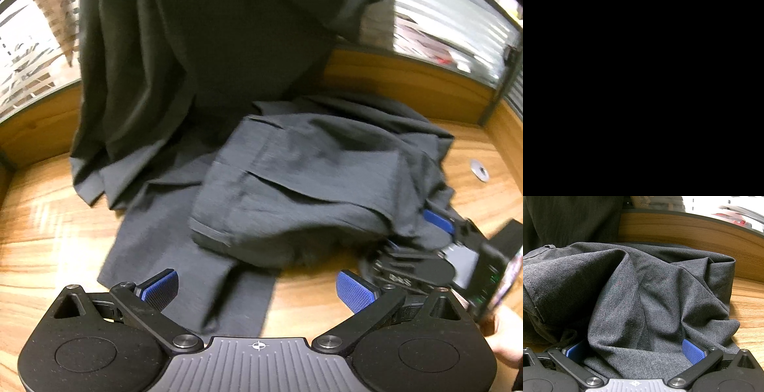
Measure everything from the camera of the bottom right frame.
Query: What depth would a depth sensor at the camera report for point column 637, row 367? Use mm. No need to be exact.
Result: 81 millimetres
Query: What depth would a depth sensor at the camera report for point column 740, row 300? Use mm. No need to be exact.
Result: 217 millimetres
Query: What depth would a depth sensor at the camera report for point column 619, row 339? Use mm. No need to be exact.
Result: 104 millimetres
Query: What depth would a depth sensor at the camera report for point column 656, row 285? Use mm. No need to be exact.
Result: 149 millimetres
